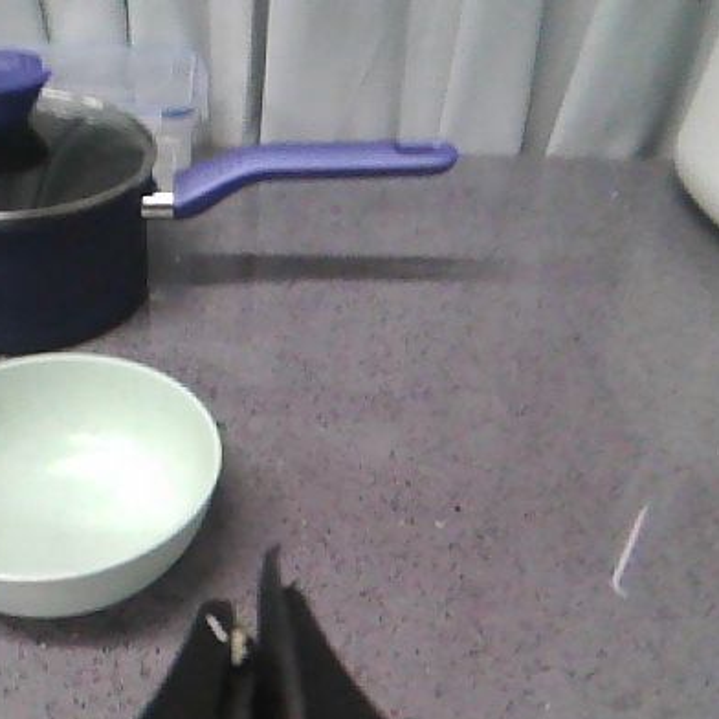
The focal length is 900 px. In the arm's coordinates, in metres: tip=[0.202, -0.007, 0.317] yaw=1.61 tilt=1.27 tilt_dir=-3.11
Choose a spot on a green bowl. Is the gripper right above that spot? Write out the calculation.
Green bowl: pixel (50, 477)
Where the gripper would land: below the image
Offset right in the image: about -0.091 m
Offset up in the image: about 0.245 m
Image right, in the arm's axes = (cos(yaw), sin(yaw)) = (cos(1.61), sin(1.61)) = (-0.039, 0.999)
Image up, in the arm's axes = (-sin(yaw), cos(yaw)) = (-0.999, -0.039)
Move = offset right * image right + offset up * image up = -0.091 * (-0.039, 0.999) + 0.245 * (-0.999, -0.039) = (-0.241, -0.100) m
Target = tip + move = (0.202, -0.007) + (-0.241, -0.100) = (-0.039, -0.107) m
Distance to move = sqrt((-0.241)^2 + (-0.100)^2) = 0.261 m
Lined up (within 0.02 m)? 0.261 >= 0.02, so no
